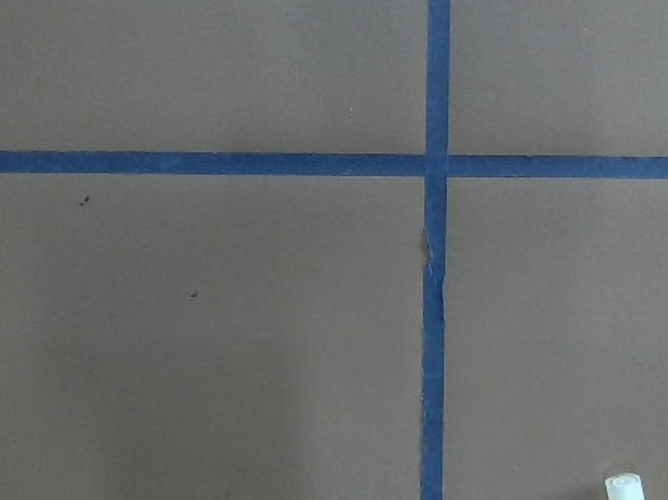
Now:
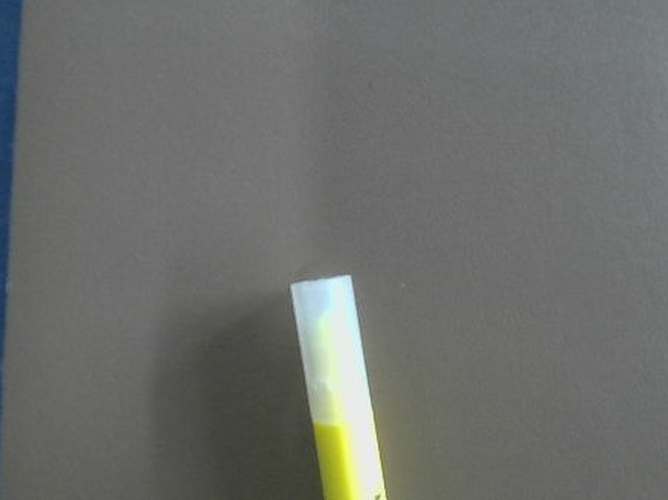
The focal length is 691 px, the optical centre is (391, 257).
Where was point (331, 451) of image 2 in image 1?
out of view
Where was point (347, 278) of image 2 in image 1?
[636, 476]
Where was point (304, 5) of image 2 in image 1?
[601, 321]
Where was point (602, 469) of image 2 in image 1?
out of view
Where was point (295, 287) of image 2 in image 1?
[609, 485]
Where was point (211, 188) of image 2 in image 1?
[553, 428]
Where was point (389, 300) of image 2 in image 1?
[656, 486]
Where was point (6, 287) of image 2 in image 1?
[442, 489]
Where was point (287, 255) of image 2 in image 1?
[597, 463]
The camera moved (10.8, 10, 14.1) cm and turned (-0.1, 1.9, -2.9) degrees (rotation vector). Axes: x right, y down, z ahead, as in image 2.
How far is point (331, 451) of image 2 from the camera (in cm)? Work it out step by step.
In image 1: out of view, so can't triangulate
Depth by eye ~ 17.2 cm
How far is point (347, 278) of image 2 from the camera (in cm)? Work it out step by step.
In image 1: (636, 476)
Lens distortion: small
Without the rotation = (636, 476) rotated by (0.1, -1.9, 2.9) degrees = (599, 484)
Parallax in x = 599 - 347 = 252 px
Pixels from centre = 599 - 391 = 208 px
Depth = (focal length * move right - pixels from centre * move ahead) / parallax = (691 * 10.8 - 208 * 14.1) / 252 = (7462.8 - 2932.8) / 252 = 4530 / 252 = 18.0 cm
